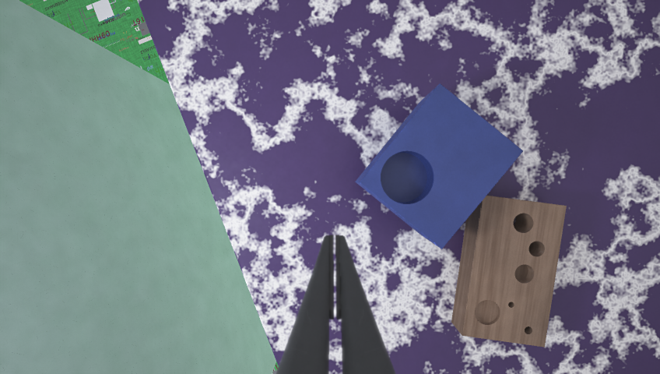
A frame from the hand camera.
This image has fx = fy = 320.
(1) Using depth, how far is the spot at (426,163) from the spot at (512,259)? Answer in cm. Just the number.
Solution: 12
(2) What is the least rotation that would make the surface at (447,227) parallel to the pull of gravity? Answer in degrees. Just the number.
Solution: 90
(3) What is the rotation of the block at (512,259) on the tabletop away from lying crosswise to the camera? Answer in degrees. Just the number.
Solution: 83
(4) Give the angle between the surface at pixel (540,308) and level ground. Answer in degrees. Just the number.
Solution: 0
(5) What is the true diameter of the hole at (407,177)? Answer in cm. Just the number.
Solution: 4
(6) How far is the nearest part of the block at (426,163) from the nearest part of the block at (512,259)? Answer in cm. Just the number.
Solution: 1
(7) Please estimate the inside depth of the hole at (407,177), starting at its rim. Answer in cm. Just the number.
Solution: 2
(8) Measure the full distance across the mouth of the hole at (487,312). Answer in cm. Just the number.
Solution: 2
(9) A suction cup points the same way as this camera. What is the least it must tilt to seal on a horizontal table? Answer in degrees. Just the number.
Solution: 2
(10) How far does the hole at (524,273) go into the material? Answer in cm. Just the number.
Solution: 1
